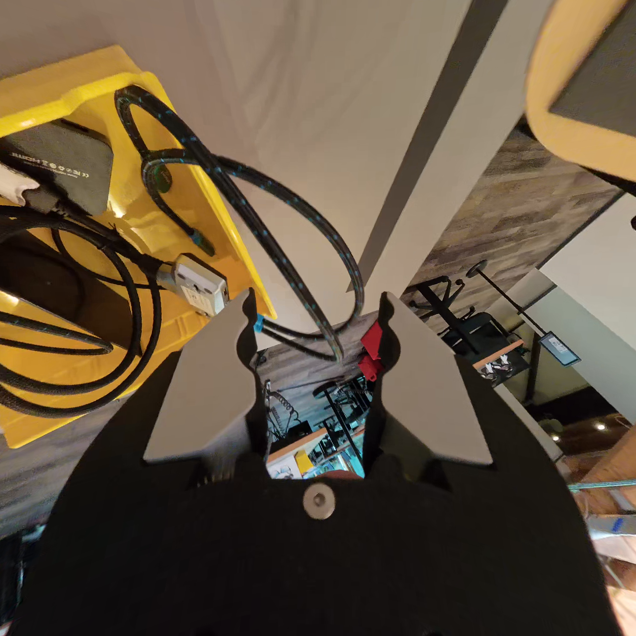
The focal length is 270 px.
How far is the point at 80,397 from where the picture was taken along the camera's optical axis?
267mm

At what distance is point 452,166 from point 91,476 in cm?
47.8

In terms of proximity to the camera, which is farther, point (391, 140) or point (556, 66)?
point (391, 140)

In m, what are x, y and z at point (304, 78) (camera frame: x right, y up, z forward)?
(-0.011, 0.196, 0.218)

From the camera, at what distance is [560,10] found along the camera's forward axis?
10.7 cm

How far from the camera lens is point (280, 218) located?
1.040 feet

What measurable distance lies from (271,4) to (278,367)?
8.053ft

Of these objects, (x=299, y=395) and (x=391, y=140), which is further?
(x=299, y=395)

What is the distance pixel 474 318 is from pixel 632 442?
470.9cm

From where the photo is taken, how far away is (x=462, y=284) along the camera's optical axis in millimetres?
2829

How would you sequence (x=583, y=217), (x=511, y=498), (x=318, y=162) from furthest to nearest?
(x=583, y=217)
(x=318, y=162)
(x=511, y=498)

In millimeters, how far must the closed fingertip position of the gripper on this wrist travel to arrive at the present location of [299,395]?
3584

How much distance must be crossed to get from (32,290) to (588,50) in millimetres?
336

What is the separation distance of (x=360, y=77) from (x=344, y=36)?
0.033 m

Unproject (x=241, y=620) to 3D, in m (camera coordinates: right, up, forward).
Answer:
(-0.011, -0.042, 0.037)

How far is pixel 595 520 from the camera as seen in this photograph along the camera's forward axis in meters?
2.849

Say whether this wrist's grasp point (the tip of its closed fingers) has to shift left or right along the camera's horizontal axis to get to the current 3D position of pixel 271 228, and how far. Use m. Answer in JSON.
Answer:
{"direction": "left", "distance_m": 0.056}

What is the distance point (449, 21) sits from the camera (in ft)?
0.769

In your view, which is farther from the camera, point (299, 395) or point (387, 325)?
point (299, 395)

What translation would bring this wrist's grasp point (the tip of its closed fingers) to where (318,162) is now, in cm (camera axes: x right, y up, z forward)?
(0.0, 15.0, 13.1)

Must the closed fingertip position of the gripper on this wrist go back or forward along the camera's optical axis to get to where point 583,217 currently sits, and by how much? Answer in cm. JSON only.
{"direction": "forward", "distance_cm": 302.0}

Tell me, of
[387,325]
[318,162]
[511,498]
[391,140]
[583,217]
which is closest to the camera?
[511,498]

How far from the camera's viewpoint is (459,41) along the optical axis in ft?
0.825

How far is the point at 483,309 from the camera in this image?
4659 millimetres

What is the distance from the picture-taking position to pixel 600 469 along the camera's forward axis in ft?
13.973

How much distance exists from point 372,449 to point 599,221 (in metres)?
4.722

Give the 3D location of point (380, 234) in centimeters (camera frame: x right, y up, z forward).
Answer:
(10.1, 13.6, 43.2)
